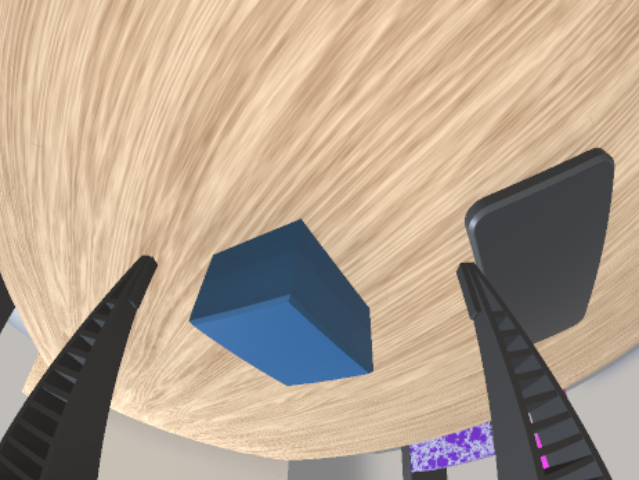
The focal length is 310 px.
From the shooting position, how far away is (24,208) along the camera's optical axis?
11.8 centimetres

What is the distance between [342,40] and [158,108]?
0.200ft

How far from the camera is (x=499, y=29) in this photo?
6.0cm

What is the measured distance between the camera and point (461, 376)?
221 mm

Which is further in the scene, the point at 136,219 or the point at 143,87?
the point at 136,219

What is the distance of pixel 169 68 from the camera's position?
74 millimetres

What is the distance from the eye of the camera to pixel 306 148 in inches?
3.62

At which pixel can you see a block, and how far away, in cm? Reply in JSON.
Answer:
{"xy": [285, 309], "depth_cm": 8.8}

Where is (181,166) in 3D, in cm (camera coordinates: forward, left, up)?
(9.8, 4.8, 2.5)

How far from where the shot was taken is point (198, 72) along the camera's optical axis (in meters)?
0.075

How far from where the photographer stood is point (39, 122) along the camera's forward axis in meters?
0.083

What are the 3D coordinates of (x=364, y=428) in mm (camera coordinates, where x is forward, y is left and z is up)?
(351, -57, -249)

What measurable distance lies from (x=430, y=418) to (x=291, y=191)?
359 millimetres

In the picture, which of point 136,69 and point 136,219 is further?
point 136,219

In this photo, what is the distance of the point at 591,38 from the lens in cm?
5.4

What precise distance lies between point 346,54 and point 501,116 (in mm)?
52

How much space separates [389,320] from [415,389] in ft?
0.420

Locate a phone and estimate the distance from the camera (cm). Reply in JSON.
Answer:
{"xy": [545, 241], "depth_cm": 10.3}

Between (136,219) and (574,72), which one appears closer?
(574,72)
